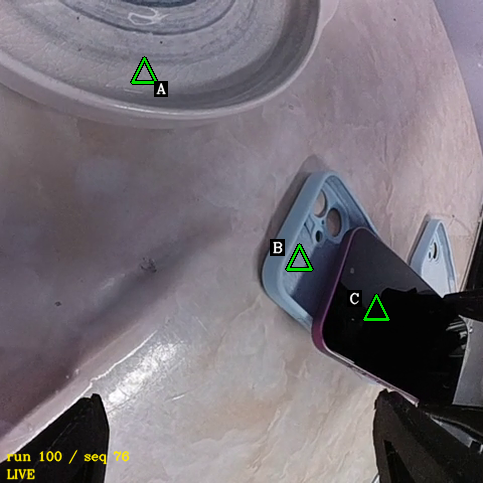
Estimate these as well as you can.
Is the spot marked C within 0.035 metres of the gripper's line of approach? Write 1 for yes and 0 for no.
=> 0
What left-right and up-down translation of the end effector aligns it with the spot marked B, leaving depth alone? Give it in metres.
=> 0.031 to the right and 0.005 up
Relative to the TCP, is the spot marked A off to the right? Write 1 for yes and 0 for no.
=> 0
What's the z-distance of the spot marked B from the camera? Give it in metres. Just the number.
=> 0.171
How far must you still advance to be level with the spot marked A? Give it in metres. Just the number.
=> 0.065
